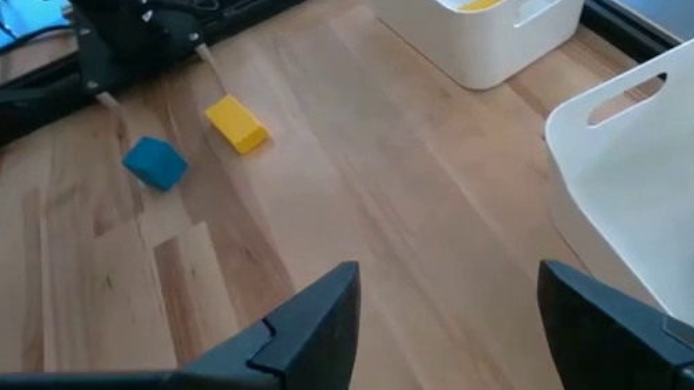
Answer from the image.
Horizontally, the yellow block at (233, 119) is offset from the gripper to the left.
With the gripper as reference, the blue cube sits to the left.
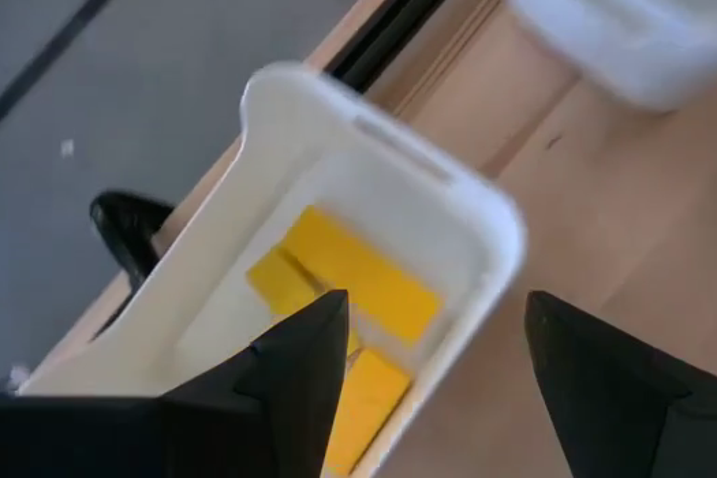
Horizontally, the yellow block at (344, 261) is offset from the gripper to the left.
